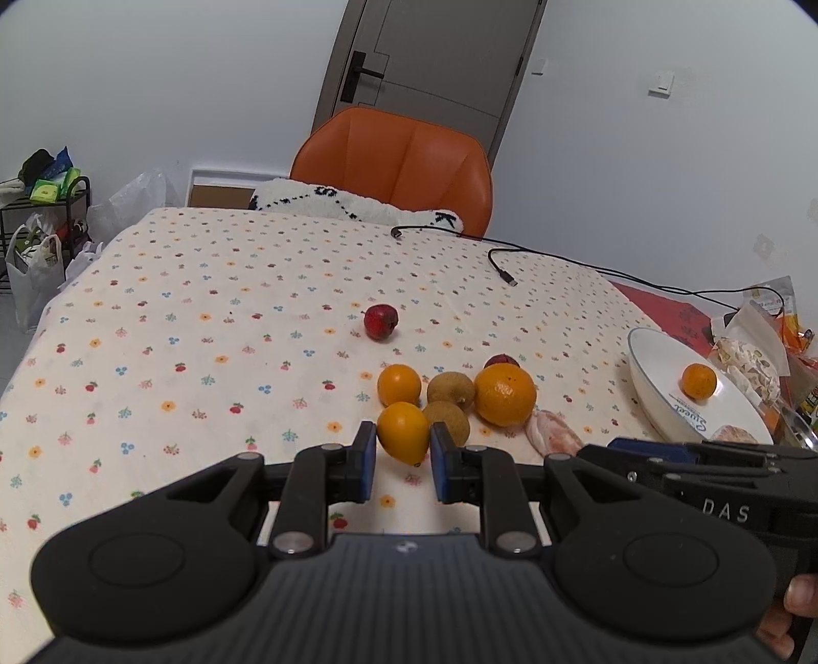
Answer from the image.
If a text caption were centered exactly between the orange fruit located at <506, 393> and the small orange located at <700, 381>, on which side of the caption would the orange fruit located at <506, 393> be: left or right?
left

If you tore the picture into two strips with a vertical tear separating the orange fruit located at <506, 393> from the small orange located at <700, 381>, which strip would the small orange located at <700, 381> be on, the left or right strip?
right

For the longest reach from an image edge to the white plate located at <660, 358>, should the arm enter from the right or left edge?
left

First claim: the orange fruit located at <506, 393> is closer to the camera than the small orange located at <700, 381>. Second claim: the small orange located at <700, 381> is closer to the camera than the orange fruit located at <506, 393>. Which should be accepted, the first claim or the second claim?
the first claim

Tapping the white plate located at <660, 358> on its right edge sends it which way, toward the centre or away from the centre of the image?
toward the centre

